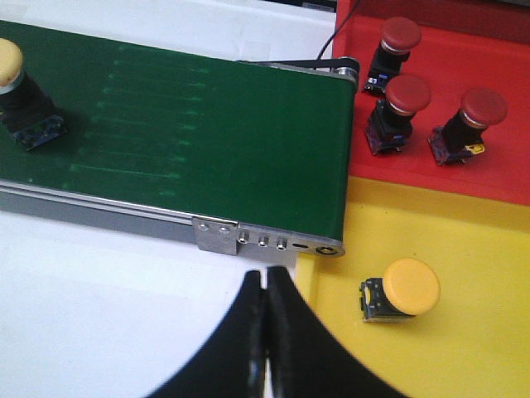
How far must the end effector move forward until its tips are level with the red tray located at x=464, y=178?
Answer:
Around 27.9 cm
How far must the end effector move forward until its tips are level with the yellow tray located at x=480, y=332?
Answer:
Around 17.6 cm
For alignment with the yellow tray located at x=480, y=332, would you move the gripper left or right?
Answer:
Right
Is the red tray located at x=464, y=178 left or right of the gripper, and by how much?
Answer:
Right: 19.0 cm
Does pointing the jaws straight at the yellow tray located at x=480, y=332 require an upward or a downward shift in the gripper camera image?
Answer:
Down
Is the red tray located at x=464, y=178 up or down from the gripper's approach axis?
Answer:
Down
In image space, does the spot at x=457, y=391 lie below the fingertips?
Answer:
Yes
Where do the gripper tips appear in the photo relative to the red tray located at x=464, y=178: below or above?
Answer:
Below
